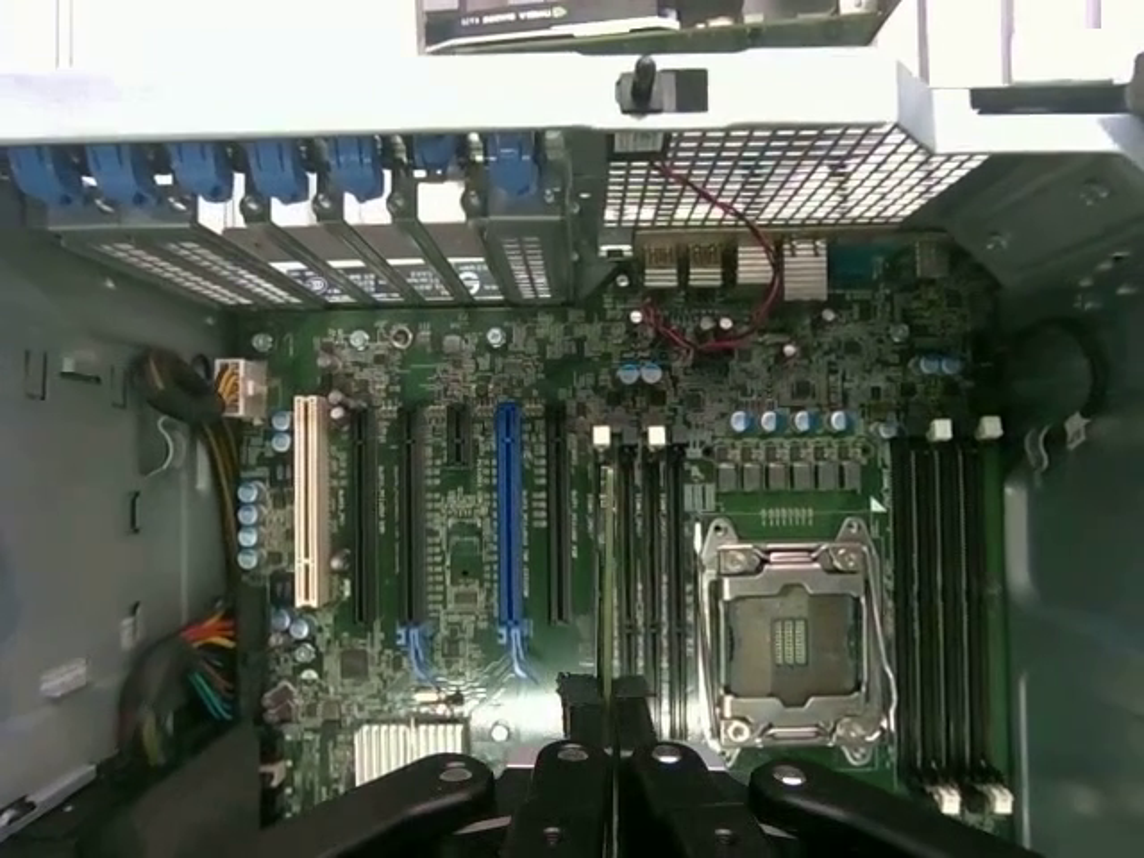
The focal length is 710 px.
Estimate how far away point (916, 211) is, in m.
0.250
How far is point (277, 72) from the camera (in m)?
0.150
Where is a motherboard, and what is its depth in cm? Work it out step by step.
Pixel: (503, 501)
Edge pixels: (240, 553), (997, 531)
Apparent size = sqrt((997 - 240)**2 + (553 - 531)**2) = 757 px
Actual size ~ 31.6 cm
Distance = focal length * actual size / apparent size = 710 * 31.6 / 757 = 29.6 cm
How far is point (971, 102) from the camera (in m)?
0.166
